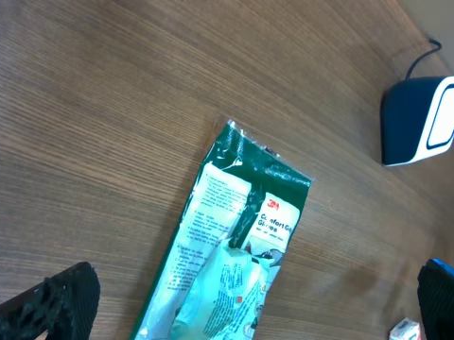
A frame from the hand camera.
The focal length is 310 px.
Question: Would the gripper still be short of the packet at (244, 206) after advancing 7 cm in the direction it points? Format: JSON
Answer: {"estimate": true}

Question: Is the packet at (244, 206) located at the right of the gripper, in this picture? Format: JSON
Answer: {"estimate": false}

